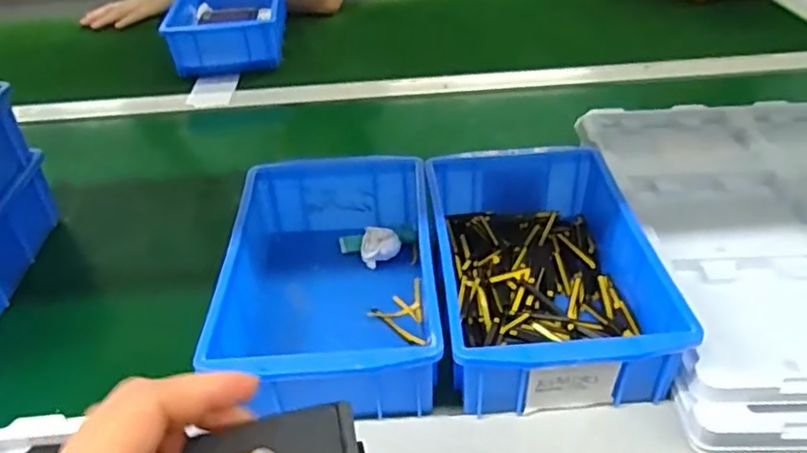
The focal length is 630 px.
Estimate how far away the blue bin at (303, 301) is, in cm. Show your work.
Opposite edges: (358, 157), (358, 417)
Real size ≈ 17.7 cm
Size in pixels = 417 - 157 = 260 px
Depth = focal length * real size / size in pixels = 630 * 17.7 / 260 = 42.9 cm
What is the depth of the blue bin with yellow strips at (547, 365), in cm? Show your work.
Opposite edges: (448, 324), (700, 324)
Real size ≈ 17.1 cm
Size in pixels = 700 - 448 = 252 px
Depth = focal length * real size / size in pixels = 630 * 17.1 / 252 = 42.8 cm
